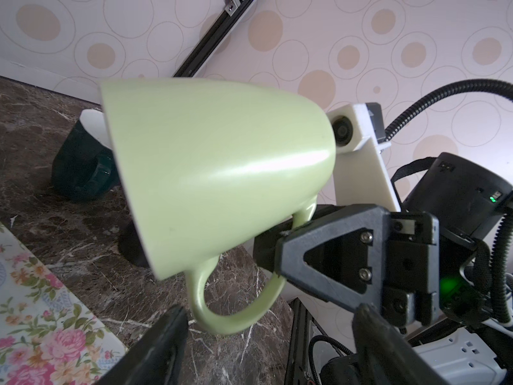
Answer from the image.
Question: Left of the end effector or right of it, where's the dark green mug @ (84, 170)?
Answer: Left.

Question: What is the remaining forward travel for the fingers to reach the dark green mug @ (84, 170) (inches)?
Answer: 8 in.

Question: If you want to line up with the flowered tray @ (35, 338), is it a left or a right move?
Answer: Left.

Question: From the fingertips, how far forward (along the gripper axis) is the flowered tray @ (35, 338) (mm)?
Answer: 60 mm.

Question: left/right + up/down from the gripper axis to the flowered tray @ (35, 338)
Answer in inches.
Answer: Left 9 in and down 5 in.

